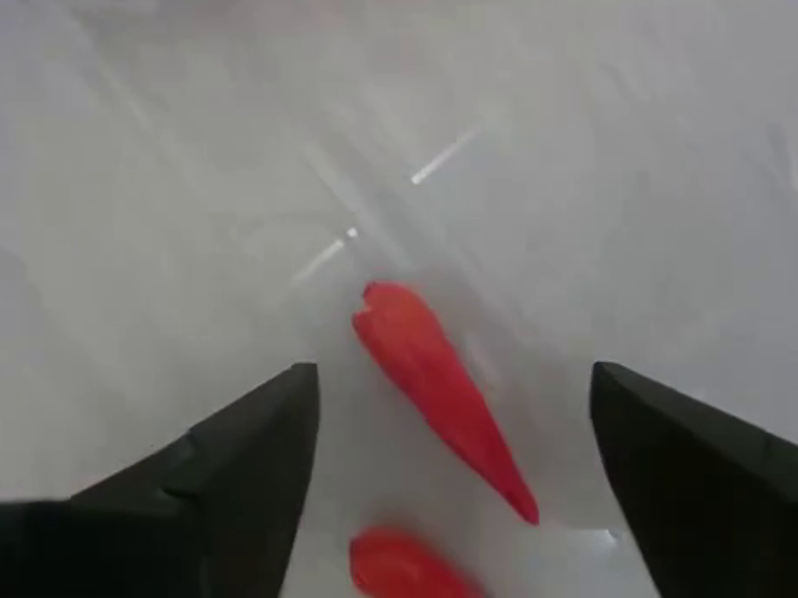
How far must the end effector travel sideways and vertically to aim directly at the red pepper at pixel <399, 330>? Roughly is fine. -> 12 millimeters left, 9 millimeters up
How far ahead of the fingertips is the red pepper at pixel <399, 330>, measured along the gripper's pointing direction? Roughly is fine. -> 6 millimeters
